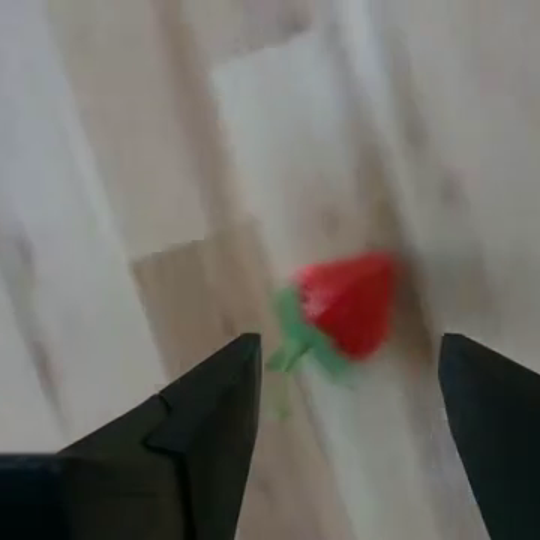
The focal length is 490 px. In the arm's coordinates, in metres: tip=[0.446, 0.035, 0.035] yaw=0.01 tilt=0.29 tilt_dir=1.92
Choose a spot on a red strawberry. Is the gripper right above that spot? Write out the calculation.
Red strawberry: at (345, 305)
Going straight down, the gripper lands at: (361, 329)
Gap right in the picture ~ -0.005 m
Gap up in the picture ~ 0.008 m
Picture right, in the arm's axes = (cos(yaw), sin(yaw)) = (cos(0.01), sin(0.01)) = (1.000, 0.010)
Picture up, in the arm's axes = (-sin(yaw), cos(yaw)) = (-0.010, 1.000)
Move = gap right * picture right + gap up * picture up = -0.005 * (1.000, 0.010) + 0.008 * (-0.010, 1.000) = (-0.005, 0.008) m
New position = tip + move = (0.446, 0.035) + (-0.005, 0.008) = (0.441, 0.043) m
Length of the move = sqrt((-0.005)**2 + 0.008**2) = 0.009 m
Lined up (within 0.02 m)? 0.009 < 0.02, so yes
